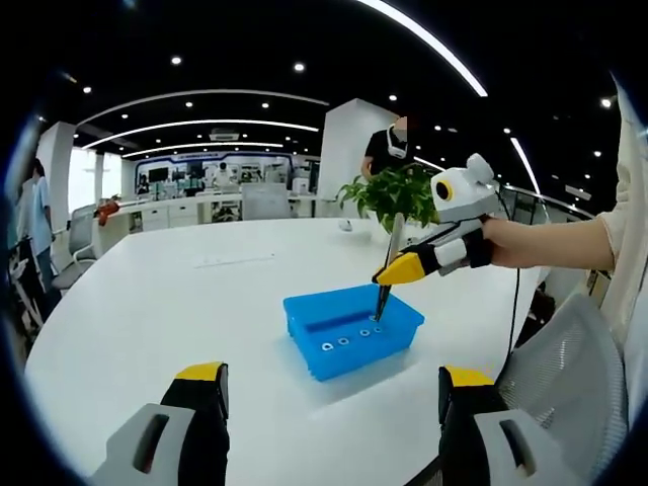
### What depth does the camera see the point at <344, 116> at?
[A] 283 centimeters [B] 502 centimeters
A

### What depth does the camera see the point at <277, 152> at?
[A] 217 centimeters [B] 470 centimeters
B

### Need depth of the point at <201, 397> from the camera.
[A] 2 centimeters [B] 3 centimeters [C] 6 centimeters [D] 11 centimeters
C

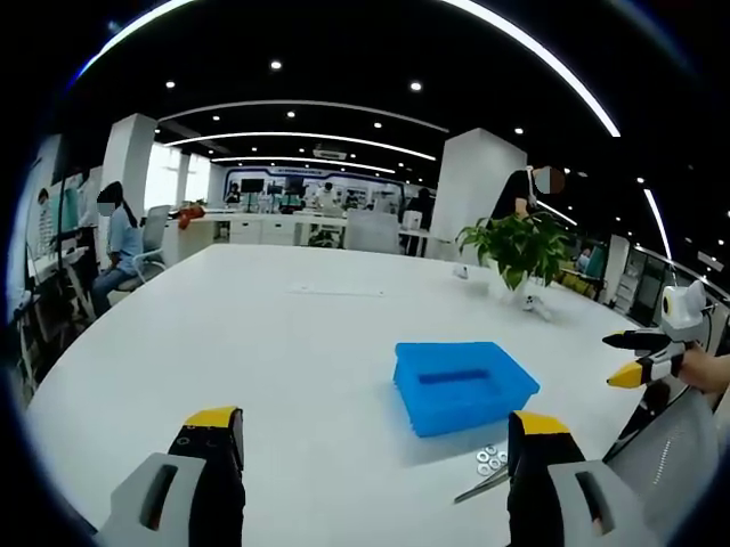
### What depth does the camera see the point at <358, 367> at?
[A] 17 centimeters [B] 9 centimeters [C] 5 centimeters [D] 33 centimeters
D

### What depth does the camera see the point at <216, 140> at?
[A] 372 centimeters [B] 211 centimeters
A

### Need depth of the point at <488, 285> from the camera.
[A] 137 centimeters [B] 62 centimeters [C] 93 centimeters
C

